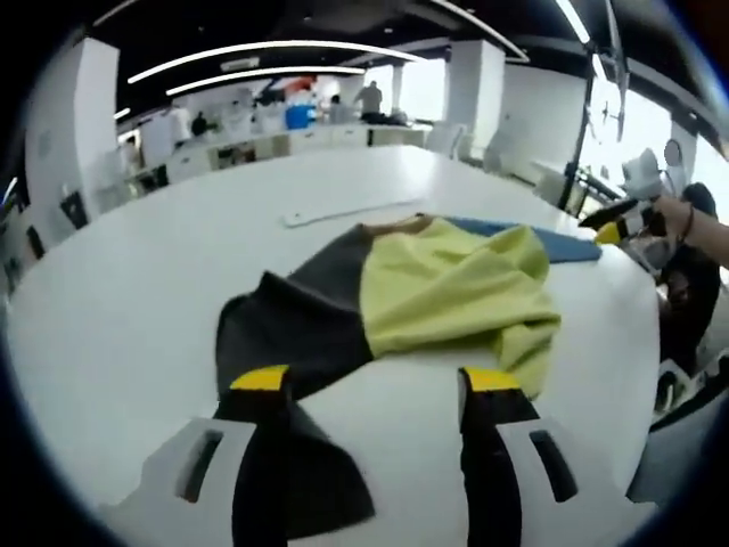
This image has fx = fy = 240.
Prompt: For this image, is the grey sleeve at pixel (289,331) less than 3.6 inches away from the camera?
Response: no

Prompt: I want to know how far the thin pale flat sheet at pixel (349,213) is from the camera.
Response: approximately 16 inches

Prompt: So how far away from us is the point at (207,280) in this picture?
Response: approximately 10 inches

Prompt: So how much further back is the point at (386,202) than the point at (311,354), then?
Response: approximately 11 inches

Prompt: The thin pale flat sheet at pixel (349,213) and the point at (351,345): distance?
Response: approximately 11 inches

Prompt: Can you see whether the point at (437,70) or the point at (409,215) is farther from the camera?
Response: the point at (437,70)

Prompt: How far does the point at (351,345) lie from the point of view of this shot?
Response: approximately 8 inches

